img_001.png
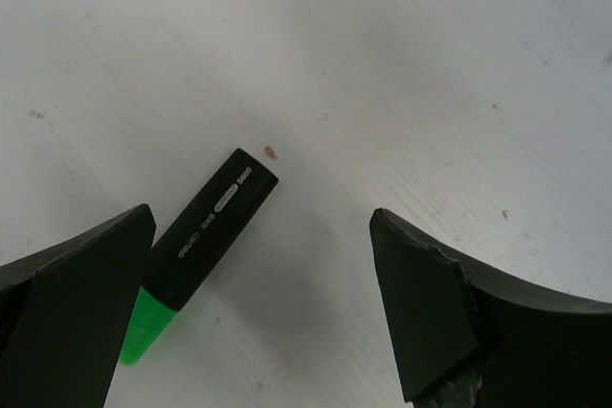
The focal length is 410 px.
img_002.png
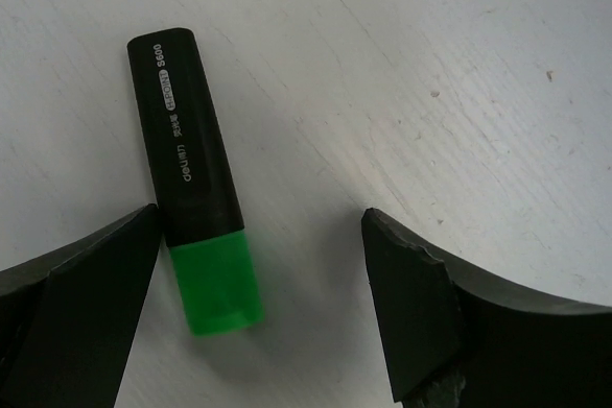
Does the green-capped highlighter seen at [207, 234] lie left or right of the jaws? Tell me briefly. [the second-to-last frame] Easy: left.
